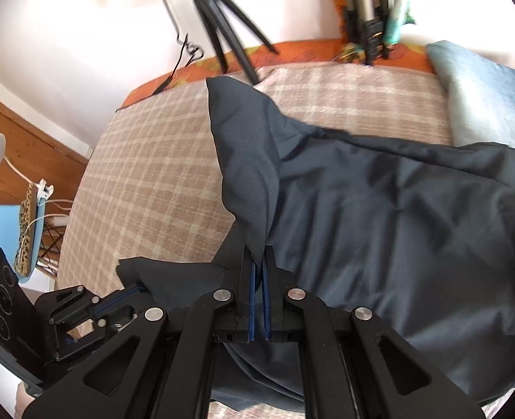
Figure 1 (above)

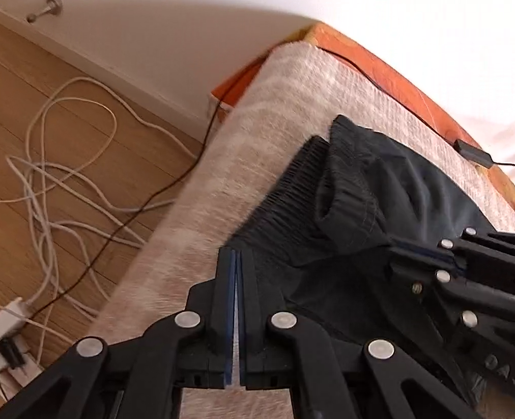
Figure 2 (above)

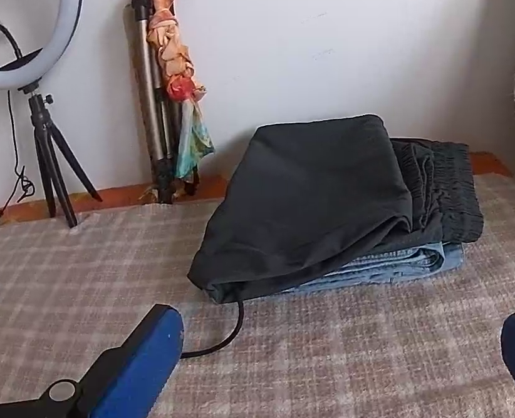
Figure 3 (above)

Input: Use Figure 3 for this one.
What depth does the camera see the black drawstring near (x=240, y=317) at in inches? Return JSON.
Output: {"value_in": 13.1}
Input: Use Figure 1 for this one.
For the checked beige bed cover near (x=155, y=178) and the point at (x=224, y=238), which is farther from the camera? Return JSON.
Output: {"value": "checked beige bed cover near (x=155, y=178)"}
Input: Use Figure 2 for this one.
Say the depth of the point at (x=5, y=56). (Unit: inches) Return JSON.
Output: {"value_in": 18.7}
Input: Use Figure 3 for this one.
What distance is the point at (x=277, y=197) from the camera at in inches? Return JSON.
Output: {"value_in": 16.7}
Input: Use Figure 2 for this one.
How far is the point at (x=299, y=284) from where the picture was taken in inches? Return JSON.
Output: {"value_in": 6.3}
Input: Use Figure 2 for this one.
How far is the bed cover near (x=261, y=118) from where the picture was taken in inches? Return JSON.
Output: {"value_in": 8.6}
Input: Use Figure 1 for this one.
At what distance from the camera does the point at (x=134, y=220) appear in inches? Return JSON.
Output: {"value_in": 11.1}
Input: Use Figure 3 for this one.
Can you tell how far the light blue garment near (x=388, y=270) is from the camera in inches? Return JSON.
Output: {"value_in": 13.2}
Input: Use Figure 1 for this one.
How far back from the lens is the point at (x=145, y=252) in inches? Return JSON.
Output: {"value_in": 10.1}
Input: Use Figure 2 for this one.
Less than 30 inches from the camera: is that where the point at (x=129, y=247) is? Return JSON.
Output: {"value": true}
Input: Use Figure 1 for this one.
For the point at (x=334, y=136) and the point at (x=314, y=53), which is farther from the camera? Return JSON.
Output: {"value": "point at (x=314, y=53)"}
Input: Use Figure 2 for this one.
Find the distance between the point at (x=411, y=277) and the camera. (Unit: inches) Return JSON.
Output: {"value_in": 5.9}
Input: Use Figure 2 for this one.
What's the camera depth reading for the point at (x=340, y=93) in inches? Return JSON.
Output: {"value_in": 10.5}
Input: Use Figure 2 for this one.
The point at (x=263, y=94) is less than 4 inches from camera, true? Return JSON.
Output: {"value": false}
